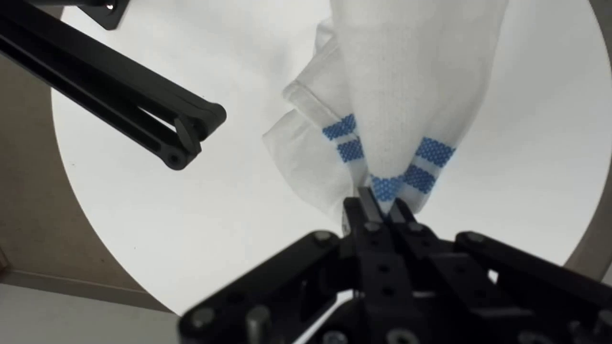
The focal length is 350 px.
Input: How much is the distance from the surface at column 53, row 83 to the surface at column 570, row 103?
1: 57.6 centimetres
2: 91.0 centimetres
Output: 1: 57.6 centimetres
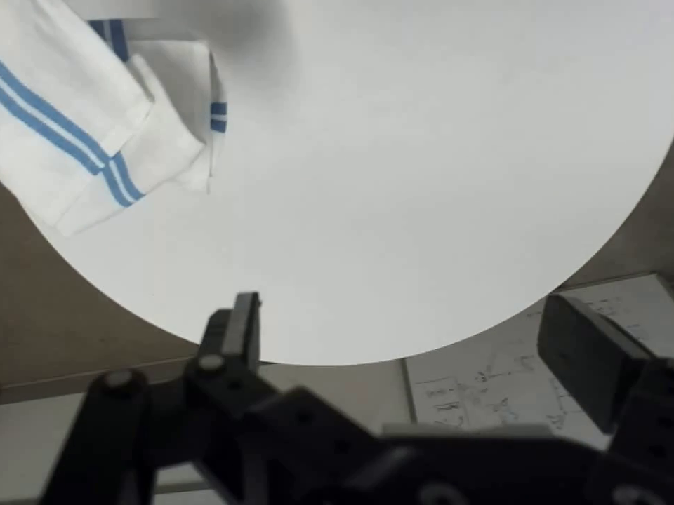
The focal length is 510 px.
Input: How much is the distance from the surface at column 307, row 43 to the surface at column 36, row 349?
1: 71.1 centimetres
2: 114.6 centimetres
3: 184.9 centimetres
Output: 3: 184.9 centimetres
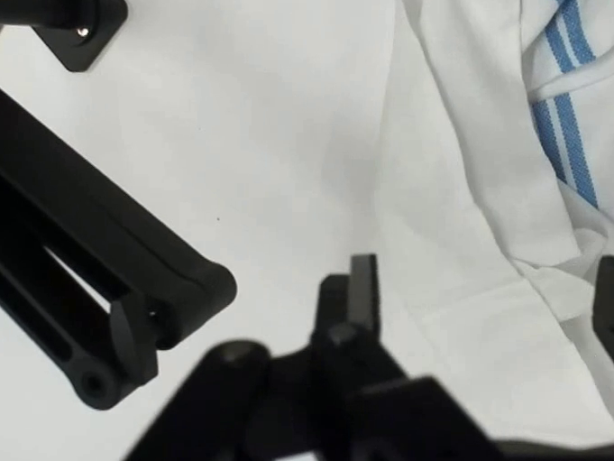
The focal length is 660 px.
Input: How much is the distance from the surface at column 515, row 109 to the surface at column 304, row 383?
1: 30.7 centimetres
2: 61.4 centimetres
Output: 1: 30.7 centimetres
